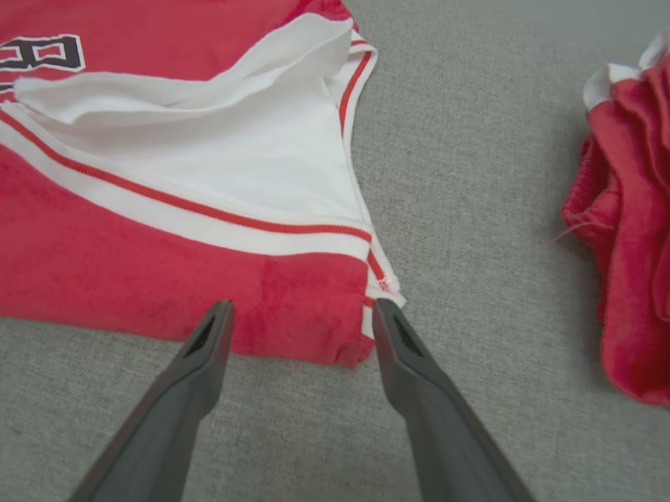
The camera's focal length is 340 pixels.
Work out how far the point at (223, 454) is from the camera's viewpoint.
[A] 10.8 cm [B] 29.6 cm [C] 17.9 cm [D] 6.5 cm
A

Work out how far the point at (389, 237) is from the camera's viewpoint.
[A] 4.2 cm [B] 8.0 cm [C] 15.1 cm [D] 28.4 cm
C

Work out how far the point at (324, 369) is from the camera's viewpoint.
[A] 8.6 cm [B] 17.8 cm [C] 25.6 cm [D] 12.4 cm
D

